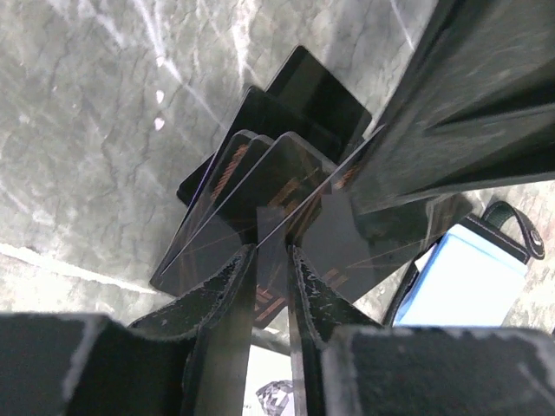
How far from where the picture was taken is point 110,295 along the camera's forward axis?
0.163m

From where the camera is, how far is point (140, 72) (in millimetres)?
147

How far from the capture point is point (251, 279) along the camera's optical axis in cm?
13.1

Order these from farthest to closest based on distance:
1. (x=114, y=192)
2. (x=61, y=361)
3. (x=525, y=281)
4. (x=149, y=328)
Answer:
(x=525, y=281), (x=114, y=192), (x=149, y=328), (x=61, y=361)

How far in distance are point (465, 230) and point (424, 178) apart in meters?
0.123

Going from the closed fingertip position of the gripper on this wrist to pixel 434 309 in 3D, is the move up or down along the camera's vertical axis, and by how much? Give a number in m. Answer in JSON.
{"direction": "down", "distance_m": 0.047}

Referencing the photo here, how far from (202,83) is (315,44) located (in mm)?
56

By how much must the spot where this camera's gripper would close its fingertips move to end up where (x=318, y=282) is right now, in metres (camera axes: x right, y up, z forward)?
(0.014, -0.002, -0.046)

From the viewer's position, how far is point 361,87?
0.611ft

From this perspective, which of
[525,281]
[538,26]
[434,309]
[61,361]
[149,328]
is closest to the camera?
[61,361]

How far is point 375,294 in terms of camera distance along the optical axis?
0.736 feet

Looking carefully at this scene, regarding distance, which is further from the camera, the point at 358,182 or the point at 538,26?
the point at 358,182

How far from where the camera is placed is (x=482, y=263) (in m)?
0.240

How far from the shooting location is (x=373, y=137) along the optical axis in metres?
0.130

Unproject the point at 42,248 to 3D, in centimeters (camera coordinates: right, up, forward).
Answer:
(-9.2, -1.6, 14.8)

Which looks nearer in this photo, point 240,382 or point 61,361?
point 61,361

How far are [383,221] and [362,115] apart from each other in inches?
2.66

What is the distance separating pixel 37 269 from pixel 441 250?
20.8cm

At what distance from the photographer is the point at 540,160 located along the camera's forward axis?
4.56 inches

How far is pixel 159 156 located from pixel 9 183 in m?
0.054

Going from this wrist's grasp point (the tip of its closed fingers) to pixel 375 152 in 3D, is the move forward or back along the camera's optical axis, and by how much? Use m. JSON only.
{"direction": "back", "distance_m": 0.027}

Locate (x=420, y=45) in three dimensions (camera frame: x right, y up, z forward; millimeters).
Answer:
(47, 54, 122)

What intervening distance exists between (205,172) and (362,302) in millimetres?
128

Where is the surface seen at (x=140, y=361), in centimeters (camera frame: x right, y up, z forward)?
(-1.6, -1.8, 4.4)

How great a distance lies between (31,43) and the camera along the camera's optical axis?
0.432ft

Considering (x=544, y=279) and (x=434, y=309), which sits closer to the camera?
(x=434, y=309)

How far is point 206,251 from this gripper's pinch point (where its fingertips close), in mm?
28
